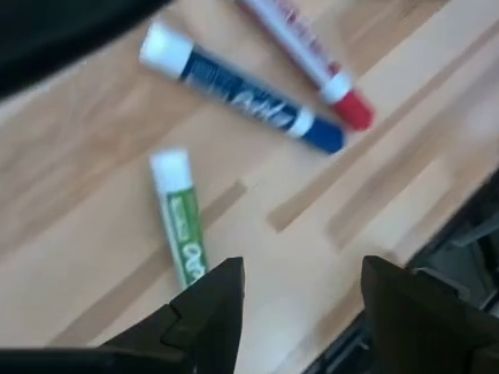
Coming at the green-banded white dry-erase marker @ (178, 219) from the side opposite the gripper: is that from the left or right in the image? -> Left.
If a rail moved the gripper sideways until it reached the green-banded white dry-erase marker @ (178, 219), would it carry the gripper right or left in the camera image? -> Left.
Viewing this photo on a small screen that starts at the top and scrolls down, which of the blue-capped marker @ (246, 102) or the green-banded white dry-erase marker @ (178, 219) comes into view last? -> The green-banded white dry-erase marker.
